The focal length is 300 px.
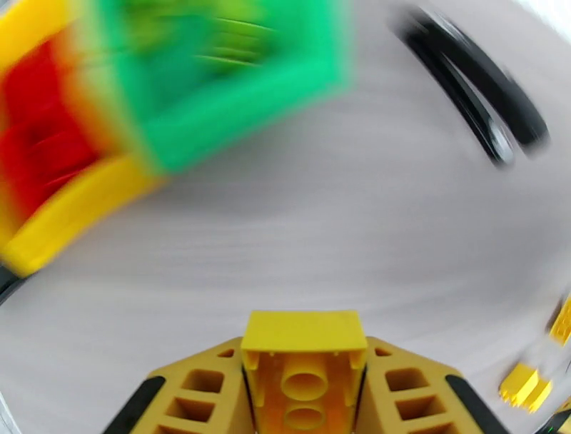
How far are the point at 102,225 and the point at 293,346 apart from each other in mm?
164

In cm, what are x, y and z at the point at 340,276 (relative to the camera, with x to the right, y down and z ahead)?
(3.2, 4.2, 19.9)

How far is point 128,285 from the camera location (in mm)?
172

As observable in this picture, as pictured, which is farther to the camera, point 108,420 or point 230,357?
point 108,420

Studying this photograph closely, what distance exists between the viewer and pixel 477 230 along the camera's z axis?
223 mm

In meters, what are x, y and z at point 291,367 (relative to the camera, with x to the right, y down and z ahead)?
(0.000, 0.039, 0.069)

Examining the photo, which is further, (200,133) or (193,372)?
(200,133)

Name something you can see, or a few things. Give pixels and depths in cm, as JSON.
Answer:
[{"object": "yellow brick", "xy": [303, 336], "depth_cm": 7.4}, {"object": "green bin", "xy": [235, 85], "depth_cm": 14.3}]

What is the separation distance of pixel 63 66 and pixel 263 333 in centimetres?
17.9

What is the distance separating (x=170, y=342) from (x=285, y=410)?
0.13 m

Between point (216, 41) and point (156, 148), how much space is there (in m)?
0.09

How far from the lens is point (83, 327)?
163 mm

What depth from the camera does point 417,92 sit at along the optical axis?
0.22 meters

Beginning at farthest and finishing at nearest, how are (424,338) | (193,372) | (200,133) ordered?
(424,338) → (200,133) → (193,372)

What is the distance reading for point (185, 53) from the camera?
0.586 feet

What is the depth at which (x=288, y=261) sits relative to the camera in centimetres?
19.2

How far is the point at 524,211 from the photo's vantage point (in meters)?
0.24

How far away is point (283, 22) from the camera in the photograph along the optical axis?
0.17 metres
